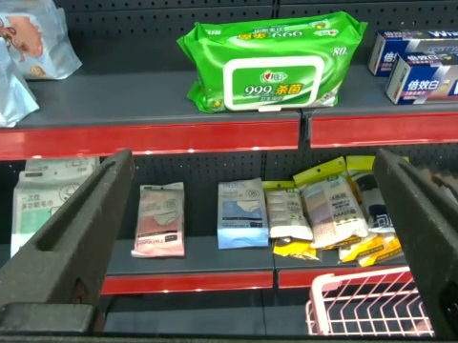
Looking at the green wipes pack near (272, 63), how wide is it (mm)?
102
